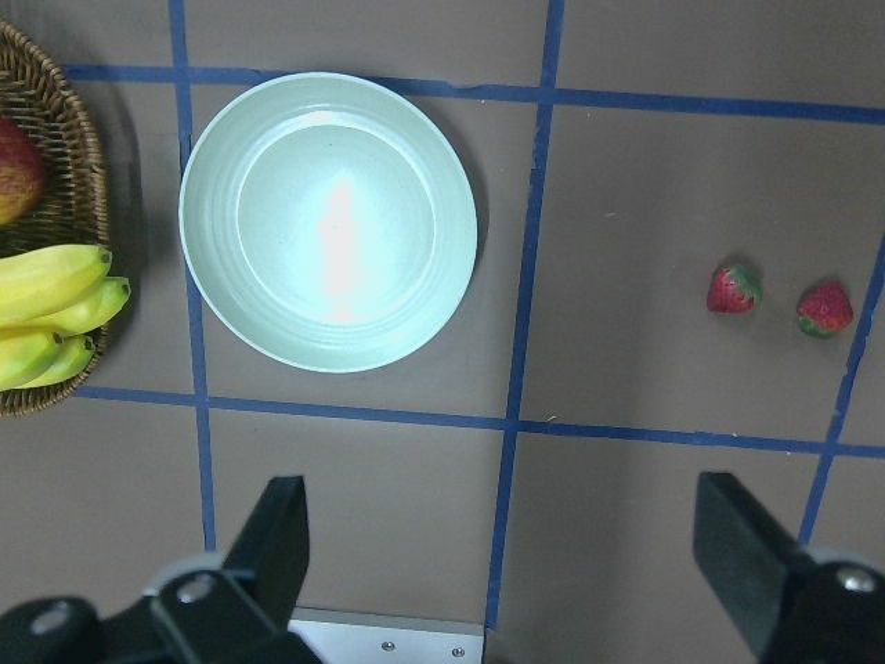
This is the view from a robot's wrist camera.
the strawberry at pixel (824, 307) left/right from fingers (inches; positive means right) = +8.9
